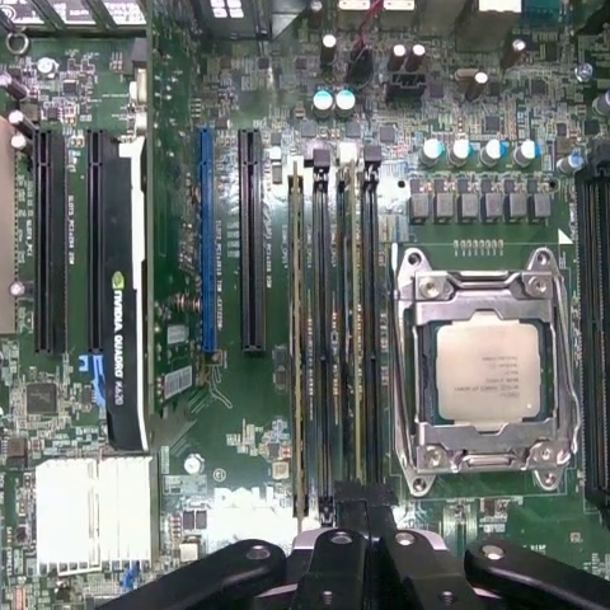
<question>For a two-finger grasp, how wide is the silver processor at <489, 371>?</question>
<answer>My estimate is 4.4cm.</answer>
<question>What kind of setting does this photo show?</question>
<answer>The inside of a computer</answer>
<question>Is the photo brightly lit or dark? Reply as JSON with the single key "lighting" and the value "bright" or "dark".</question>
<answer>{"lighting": "bright"}</answer>
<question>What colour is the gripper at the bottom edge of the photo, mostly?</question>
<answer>Mostly black</answer>
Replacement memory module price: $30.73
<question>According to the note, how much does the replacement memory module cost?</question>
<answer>$30.73</answer>
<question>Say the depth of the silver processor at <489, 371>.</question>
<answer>About 20.6cm.</answer>
